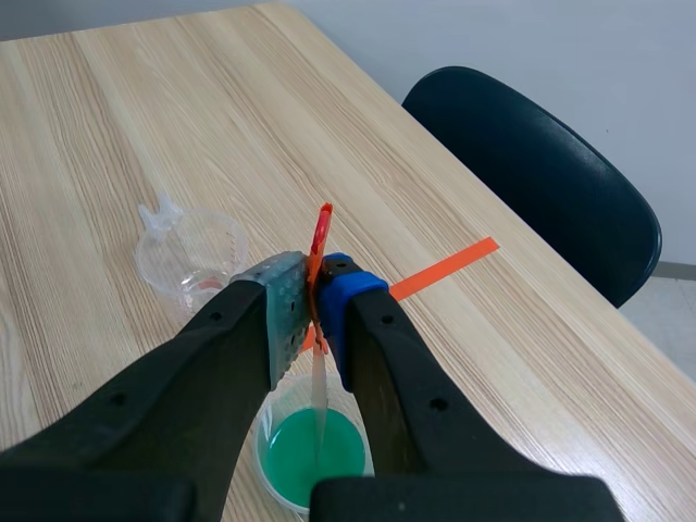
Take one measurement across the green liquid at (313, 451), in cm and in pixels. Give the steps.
Actual size: about 7.9 cm
Opposite edges: (269, 478), (355, 427)
Apparent size = sqrt((355 - 269)^2 + (478 - 427)^2) = 100 px
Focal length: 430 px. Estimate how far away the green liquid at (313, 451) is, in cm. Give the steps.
Depth = focal length * actual size / apparent size = 430 * 7.9 / 100 = 34.0 cm
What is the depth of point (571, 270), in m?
0.526
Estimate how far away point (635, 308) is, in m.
1.416
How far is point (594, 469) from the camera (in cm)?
39.1
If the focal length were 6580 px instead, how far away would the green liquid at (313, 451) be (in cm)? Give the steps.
Depth = focal length * actual size / apparent size = 6580 * 7.9 / 100 = 519.8 cm
